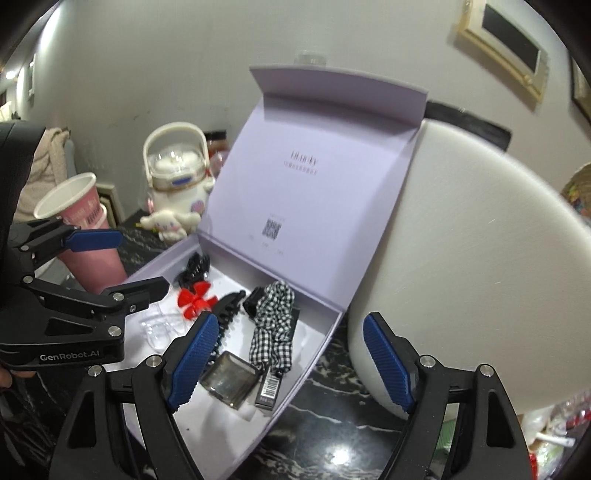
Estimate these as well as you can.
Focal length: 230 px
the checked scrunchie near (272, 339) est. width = 0.03 m
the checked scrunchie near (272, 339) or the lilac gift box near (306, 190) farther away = the lilac gift box
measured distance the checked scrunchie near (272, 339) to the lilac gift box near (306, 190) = 0.16 m
